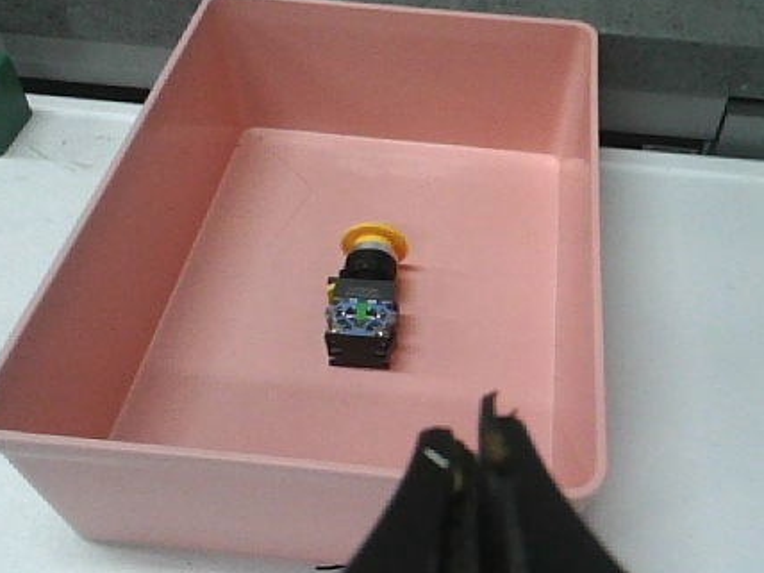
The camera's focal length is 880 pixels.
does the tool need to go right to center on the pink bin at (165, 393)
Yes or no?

No

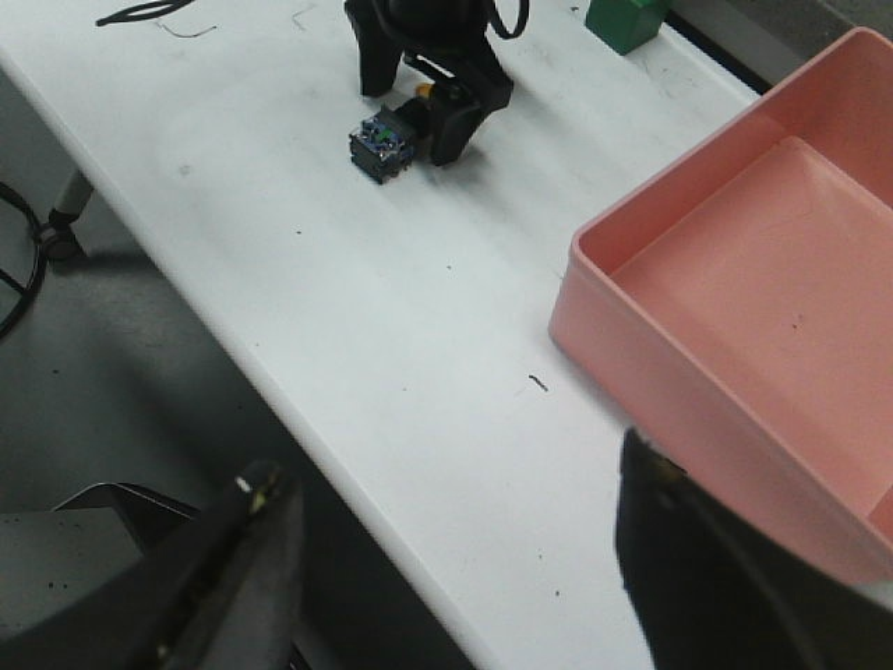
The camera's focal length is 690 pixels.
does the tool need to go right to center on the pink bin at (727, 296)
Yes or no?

Yes

